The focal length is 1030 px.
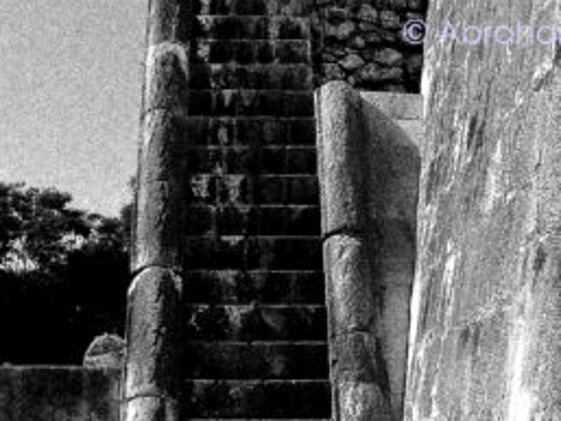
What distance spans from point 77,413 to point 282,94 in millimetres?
3930

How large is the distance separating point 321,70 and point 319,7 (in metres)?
0.99

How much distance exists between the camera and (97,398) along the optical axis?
34.5 feet

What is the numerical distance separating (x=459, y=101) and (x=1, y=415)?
20.9 feet

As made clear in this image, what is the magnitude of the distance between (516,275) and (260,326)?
404cm

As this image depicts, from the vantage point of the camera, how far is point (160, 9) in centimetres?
946

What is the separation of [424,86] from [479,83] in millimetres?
2619

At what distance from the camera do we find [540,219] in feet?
10.9

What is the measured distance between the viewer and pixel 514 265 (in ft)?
12.3

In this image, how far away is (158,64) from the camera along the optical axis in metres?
8.93

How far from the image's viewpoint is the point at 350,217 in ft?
25.1

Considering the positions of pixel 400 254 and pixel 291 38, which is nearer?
pixel 400 254

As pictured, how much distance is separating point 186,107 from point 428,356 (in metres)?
3.92

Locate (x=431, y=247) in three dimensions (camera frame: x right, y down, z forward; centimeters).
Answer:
(92, 23, 629)

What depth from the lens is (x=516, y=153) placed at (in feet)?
13.0

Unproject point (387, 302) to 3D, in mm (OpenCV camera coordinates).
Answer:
(769, 658, 7398)

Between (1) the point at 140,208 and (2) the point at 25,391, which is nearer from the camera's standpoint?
(1) the point at 140,208

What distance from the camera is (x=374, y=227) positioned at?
25.5 feet

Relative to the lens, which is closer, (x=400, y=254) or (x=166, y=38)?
(x=400, y=254)

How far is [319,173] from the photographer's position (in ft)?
27.1

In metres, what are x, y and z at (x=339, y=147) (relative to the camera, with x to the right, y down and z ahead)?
(0.46, -0.49, 8.05)
